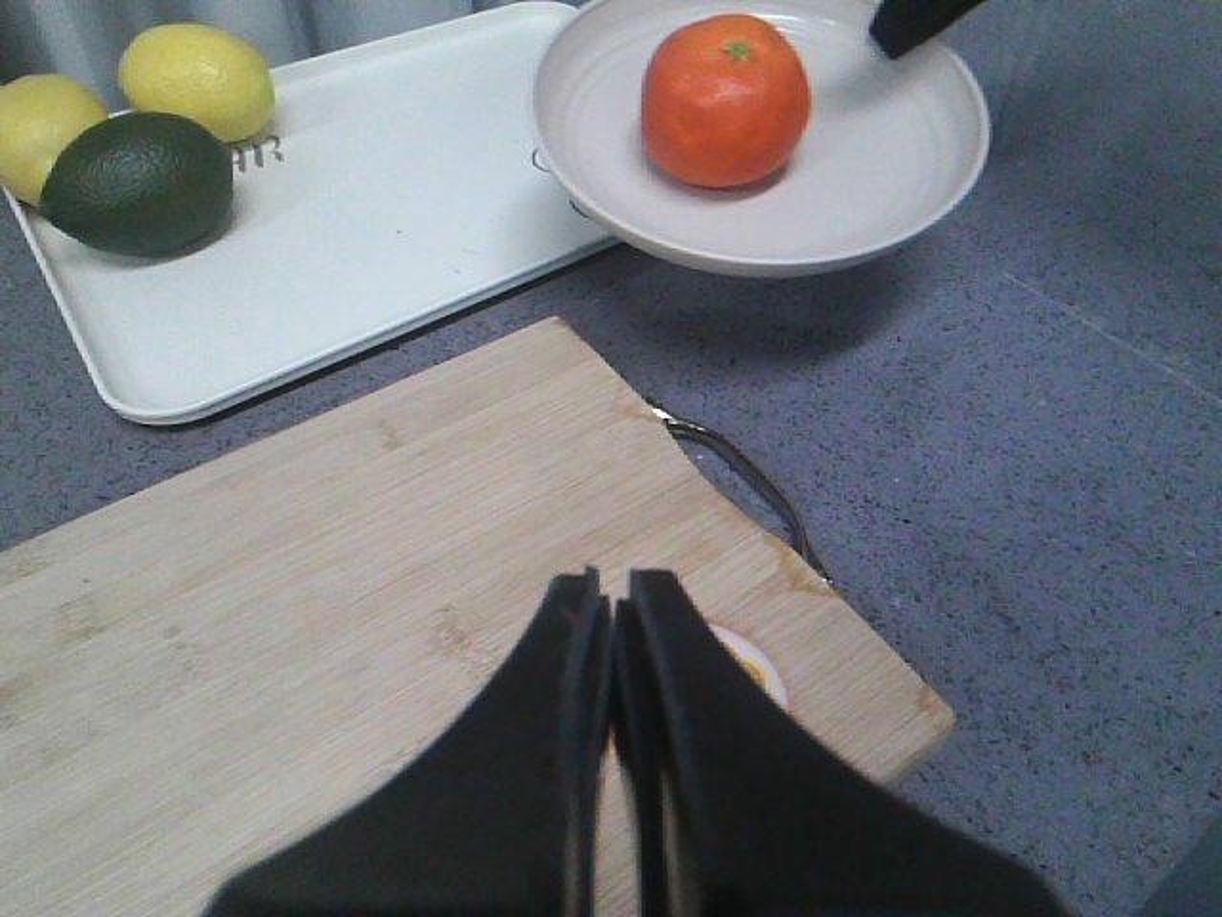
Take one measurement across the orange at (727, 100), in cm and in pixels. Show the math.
Actual size ≈ 7.0 cm
Opposite edges: (642, 100), (810, 100)
Apparent size = 810 − 642 = 168 px
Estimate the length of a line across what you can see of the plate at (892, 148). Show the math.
Actual size ≈ 18.6 cm
Opposite edges: (539, 138), (988, 138)
Apparent size = 988 − 539 = 449 px
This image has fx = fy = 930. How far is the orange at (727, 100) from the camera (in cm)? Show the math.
Depth = focal length × actual size ÷ apparent size = 930 × 7.0 ÷ 168 = 38.8 cm
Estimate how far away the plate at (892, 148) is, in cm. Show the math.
Depth = focal length × actual size ÷ apparent size = 930 × 18.6 ÷ 449 = 38.5 cm
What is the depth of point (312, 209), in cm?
50.8
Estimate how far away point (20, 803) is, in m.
0.278
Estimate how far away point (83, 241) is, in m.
0.452
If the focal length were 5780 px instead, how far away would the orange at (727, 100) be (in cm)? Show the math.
Depth = focal length × actual size ÷ apparent size = 5780 × 7.0 ÷ 168 = 240.8 cm
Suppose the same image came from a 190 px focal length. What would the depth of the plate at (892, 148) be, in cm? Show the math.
Depth = focal length × actual size ÷ apparent size = 190 × 18.6 ÷ 449 = 7.9 cm
